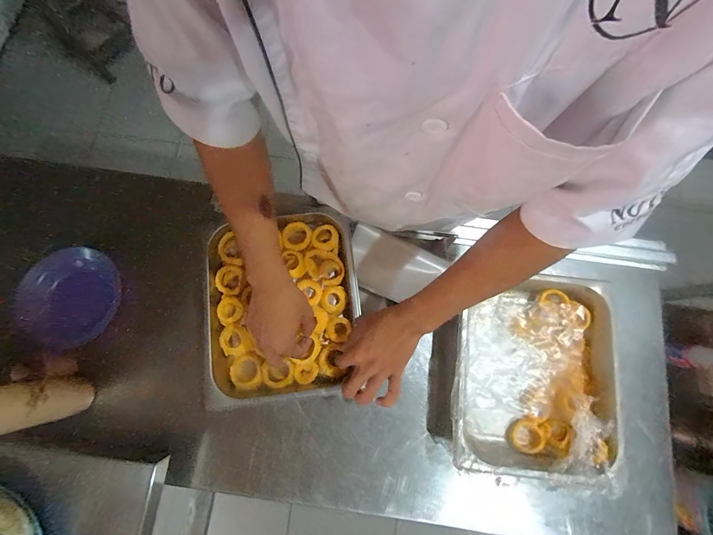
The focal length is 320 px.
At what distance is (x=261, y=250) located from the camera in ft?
1.408

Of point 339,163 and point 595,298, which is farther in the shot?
point 595,298

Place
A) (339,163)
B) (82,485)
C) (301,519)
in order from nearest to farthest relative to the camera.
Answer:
(339,163)
(82,485)
(301,519)

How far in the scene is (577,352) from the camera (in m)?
0.571

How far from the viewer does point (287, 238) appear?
0.589 metres

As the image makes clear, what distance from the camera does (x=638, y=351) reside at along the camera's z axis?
620 mm

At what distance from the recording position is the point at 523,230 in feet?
1.168

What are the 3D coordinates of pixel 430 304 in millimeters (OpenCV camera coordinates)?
(95, 47, 415)

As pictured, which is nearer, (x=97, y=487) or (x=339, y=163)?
(x=339, y=163)

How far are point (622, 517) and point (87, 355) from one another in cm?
93.0

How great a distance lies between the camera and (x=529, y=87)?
0.212m

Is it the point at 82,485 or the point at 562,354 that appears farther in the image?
the point at 562,354

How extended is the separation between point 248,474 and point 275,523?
3.103 feet

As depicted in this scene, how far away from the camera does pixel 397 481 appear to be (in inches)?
21.62

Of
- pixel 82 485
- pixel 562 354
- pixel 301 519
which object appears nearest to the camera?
pixel 82 485

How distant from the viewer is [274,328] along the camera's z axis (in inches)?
17.66

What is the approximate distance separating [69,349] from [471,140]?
675 millimetres

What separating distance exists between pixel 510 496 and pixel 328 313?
43.9cm

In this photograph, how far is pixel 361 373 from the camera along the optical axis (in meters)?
0.456

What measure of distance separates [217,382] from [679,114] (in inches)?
23.75

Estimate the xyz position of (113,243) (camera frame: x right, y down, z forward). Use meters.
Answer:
(-0.449, -0.044, 0.601)

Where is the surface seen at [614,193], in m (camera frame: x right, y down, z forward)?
(0.199, -0.057, 0.250)

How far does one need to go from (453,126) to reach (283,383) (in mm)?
467
